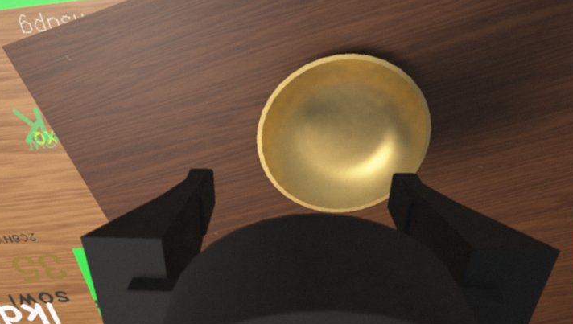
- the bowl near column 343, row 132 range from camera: 10.8 inches
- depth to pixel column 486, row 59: 10.1 inches
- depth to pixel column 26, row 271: 13.1 inches
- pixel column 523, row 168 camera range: 11.6 inches
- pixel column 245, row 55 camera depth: 9.8 inches
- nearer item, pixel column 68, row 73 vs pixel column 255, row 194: Pixel column 68, row 73
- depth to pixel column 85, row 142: 10.8 inches
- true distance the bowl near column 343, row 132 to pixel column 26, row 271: 12.1 inches
